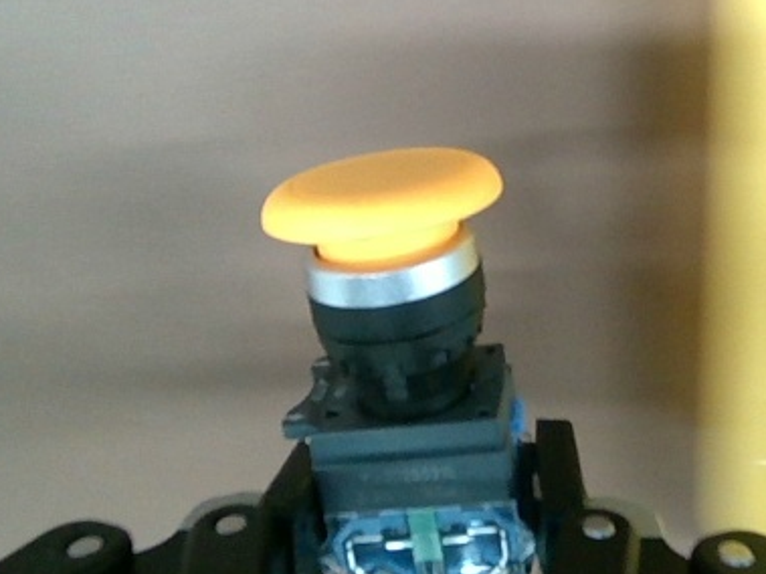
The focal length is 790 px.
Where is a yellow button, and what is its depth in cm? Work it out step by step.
Pixel: (385, 209)
Edge pixels: (265, 231), (502, 188)
Size in pixels = √((502 - 265)² + (231 - 188)²) = 241 px
Actual size ≈ 4.1 cm
Depth = focal length × actual size / size in pixels = 790 × 4.1 / 241 = 13.4 cm
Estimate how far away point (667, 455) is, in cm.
24.9
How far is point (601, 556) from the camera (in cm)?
10.9
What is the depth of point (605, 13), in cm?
21.2
